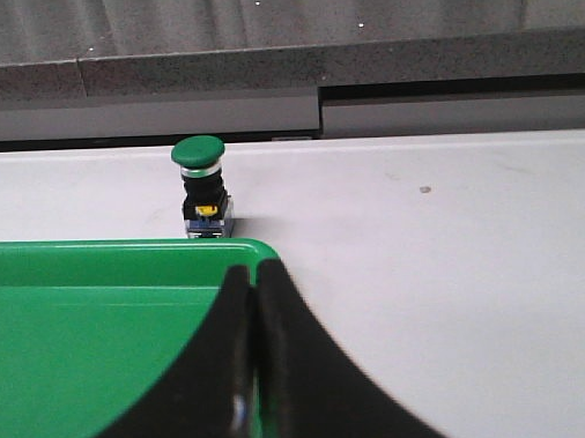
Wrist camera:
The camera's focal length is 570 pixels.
Q: Suppose another picture is butted against this photo's right edge. Is the green button located at 198,151 nearer that shared border than the opposite edge?
A: no
Q: From the camera's own point of view, is the green tray located at 15,340 toward its left or right?
A: left
